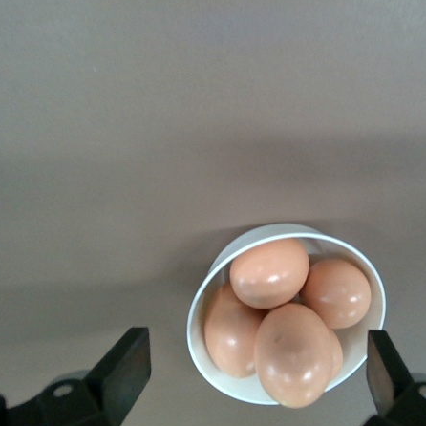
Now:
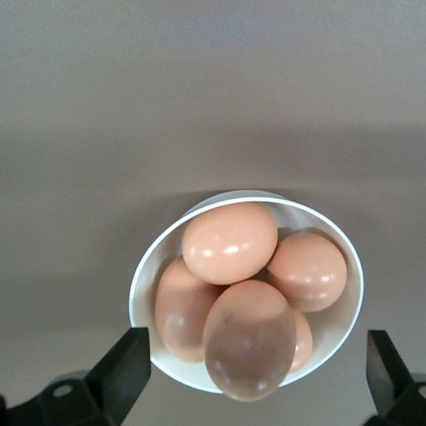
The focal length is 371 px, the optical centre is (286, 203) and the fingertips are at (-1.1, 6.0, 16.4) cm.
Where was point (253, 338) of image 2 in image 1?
[299, 354]
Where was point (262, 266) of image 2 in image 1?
[298, 291]
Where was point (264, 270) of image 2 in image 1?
[299, 294]
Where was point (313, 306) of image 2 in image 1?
[344, 323]
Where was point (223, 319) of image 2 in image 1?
[273, 339]
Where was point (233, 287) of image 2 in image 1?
[275, 310]
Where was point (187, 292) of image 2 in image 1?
[236, 317]
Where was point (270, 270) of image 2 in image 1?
[305, 293]
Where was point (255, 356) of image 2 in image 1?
[302, 370]
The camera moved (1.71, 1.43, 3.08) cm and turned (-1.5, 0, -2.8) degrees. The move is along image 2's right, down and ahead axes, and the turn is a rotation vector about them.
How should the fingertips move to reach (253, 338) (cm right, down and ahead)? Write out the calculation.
Match in image 1: (299, 354)
Lens distortion: small
Without the rotation = (299, 354) rotated by (1.5, 0, 2.8) degrees = (292, 343)
Disparity in x = 292 − 253 = 39 px
Pixels from centre = 292 − 286 = 6 px
Depth = (focal length × move right − pixels from centre × move ahead) / disparity = (371 × 1.71 − 6 × 3.08) / 39 = (634.41 − 18.48) / 39 = 615.93 / 39 = 15.8 cm
Right of the camera = (x − centre x) × depth / focal length = (253 − 286) × 15.8 / 371 = -1.4 cm
Down from the camera = (y − centre y) × depth / focal length = (338 − 203) × 15.8 / 371 = 5.7 cm
From the fingertips = (right, down, depth) − fingertips = (-1.4, 5.7, 15.8) − (-1.1, 6.0, 16.4) = (-0.3, -0.3, -0.6) cm
If I closed now, would that point be between the fingertips? yes
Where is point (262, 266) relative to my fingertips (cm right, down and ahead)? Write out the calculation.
Match in image 1: (298, 291)
Lens distortion: small
Without the rotation = (298, 291) rotated by (1.5, 0, 2.8) degrees = (294, 281)
Disparity in x = 294 − 262 = 32 px
Pixels from centre = 294 − 286 = 8 px
Depth = (focal length × move right − pixels from centre × move ahead) / disparity = (371 × 1.71 − 8 × 3.08) / 32 = (634.41 − 24.64) / 32 = 609.77 / 32 = 19.1 cm
Right of the camera = (x − centre x) × depth / focal length = (262 − 286) × 19.1 / 371 = -1.2 cm
Down from the camera = (y − centre y) × depth / focal length = (266 − 203) × 19.1 / 371 = 3.2 cm
From the fingertips = (right, down, depth) − fingertips = (-1.2, 3.2, 19.1) − (-1.1, 6.0, 16.4) = (-0.1, -2.8, 2.7) cm
If I closed now, would that point be between the fingertips? no
